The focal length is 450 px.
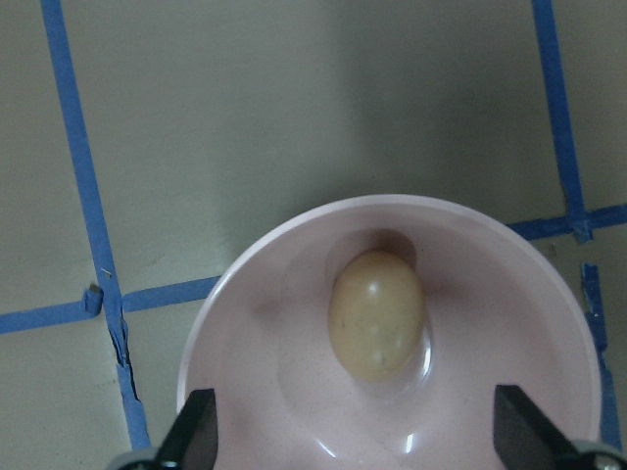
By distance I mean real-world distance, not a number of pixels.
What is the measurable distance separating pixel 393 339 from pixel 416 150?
0.307ft

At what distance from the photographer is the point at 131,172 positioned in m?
0.224

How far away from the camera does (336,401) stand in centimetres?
22.2

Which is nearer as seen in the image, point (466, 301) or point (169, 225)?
point (466, 301)

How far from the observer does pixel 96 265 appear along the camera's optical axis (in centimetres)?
22.6

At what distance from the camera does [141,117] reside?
0.222m

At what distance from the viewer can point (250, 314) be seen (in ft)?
0.640

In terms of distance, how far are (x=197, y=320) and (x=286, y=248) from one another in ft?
0.149

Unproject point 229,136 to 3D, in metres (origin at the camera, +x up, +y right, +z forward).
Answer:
(0.048, -0.043, 0.223)

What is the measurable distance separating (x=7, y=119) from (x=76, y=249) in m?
0.072

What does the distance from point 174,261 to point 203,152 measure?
0.185 ft

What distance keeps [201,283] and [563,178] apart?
18.8 cm

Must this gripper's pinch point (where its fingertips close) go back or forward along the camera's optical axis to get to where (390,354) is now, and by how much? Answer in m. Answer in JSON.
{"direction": "forward", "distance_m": 0.031}

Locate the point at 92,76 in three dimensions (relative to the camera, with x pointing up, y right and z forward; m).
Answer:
(0.077, -0.110, 0.221)

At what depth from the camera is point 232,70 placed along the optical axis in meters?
0.222

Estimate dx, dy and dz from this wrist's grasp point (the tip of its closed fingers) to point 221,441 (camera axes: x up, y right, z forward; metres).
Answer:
(-0.022, -0.049, 0.015)

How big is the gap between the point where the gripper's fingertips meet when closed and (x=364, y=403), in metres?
0.067

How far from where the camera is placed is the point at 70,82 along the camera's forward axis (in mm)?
221

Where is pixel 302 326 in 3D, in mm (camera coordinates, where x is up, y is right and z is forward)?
(-45, -8, 219)

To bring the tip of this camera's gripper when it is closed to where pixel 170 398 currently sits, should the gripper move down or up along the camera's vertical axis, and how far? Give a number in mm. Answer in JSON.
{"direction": "down", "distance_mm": 25}

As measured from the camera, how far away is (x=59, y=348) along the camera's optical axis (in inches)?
8.97

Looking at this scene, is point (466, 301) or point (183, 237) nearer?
point (466, 301)

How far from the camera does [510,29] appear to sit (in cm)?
22.1

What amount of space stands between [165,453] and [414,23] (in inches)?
8.23
